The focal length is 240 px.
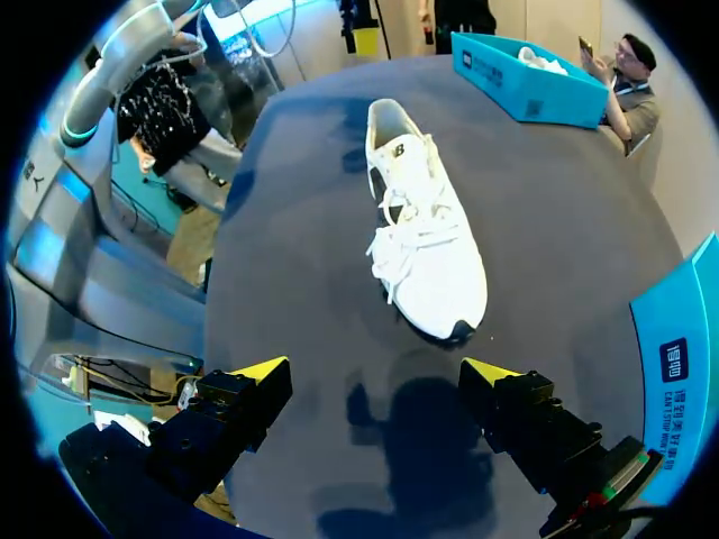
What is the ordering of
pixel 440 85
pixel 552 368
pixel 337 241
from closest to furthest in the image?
pixel 552 368, pixel 337 241, pixel 440 85

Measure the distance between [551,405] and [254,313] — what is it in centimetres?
33.0

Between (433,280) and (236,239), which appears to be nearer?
(433,280)

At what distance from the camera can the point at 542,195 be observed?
0.279 metres

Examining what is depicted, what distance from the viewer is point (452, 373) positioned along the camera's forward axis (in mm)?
222

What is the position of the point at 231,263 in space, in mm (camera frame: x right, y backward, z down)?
(-238, -340, -22)

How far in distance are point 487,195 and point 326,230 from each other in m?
0.234

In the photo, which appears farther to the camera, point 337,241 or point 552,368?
point 337,241

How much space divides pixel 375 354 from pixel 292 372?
104mm

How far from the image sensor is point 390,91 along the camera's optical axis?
1.553 ft

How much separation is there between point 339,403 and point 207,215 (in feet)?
7.182

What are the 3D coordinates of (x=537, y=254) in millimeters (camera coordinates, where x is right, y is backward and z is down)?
(206, -250, -28)

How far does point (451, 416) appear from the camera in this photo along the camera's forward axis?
0.204m

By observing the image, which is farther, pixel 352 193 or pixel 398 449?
pixel 352 193

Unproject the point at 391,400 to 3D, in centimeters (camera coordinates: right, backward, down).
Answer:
(1.7, -22.3, 13.0)

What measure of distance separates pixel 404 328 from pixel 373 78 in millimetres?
726

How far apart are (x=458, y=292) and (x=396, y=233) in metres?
0.076

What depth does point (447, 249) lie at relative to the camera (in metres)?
0.199

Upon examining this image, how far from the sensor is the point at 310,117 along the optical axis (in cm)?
48.5

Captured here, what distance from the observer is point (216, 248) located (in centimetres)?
36.5

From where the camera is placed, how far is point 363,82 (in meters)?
0.532

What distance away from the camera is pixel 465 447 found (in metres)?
0.186

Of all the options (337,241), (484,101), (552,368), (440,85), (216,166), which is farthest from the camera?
(216,166)
